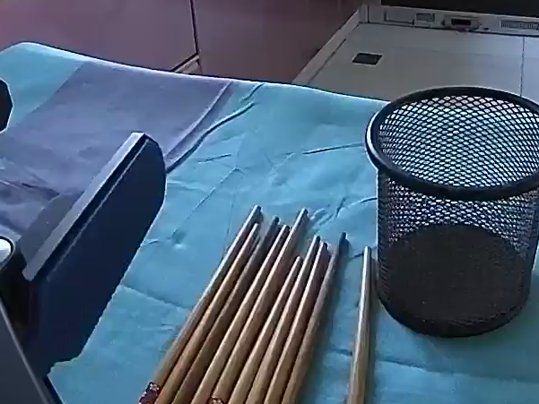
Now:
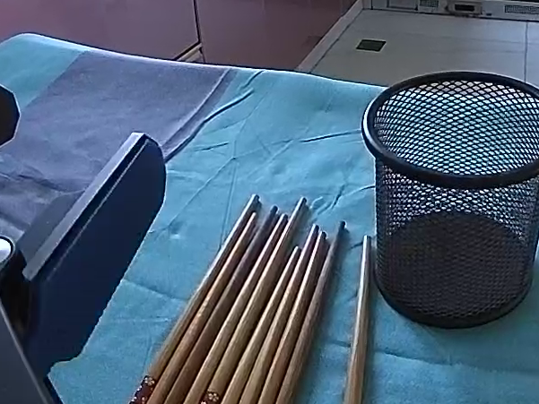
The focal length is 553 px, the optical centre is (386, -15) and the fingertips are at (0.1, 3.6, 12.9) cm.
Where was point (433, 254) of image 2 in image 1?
[434, 265]
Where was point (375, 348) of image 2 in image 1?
[377, 356]
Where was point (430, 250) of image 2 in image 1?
[432, 261]
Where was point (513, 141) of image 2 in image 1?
[513, 156]
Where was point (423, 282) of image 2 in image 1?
[425, 292]
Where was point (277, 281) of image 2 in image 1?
[279, 291]
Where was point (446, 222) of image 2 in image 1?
[447, 234]
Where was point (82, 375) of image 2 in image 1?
[88, 381]
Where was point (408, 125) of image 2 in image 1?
[410, 139]
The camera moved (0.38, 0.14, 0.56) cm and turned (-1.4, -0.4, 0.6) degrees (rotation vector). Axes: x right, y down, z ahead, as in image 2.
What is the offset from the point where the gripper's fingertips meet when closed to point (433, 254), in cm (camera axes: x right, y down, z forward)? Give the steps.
In image 1: (434, 265)
Lens distortion: too large to triangulate
Depth by eye ≈ 20.1 cm
Right of the camera ≈ 1.9 cm
Down from the camera ≈ 10.7 cm
From the fingertips = (right, down, depth) − fingertips = (1.9, 10.7, 20.1) − (0.1, 3.6, 12.9) = (1.8, 7.1, 7.2) cm
Between the fingers? no
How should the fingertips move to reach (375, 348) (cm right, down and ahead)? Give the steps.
In image 1: (377, 356)
Lens distortion: too large to triangulate
Depth by eye ≈ 19.9 cm
Right of the camera ≈ -0.4 cm
Down from the camera ≈ 15.5 cm
From the fingertips = (right, down, depth) − fingertips = (-0.4, 15.5, 19.9) − (0.1, 3.6, 12.9) = (-0.5, 11.9, 7.0) cm
Between the fingers? no
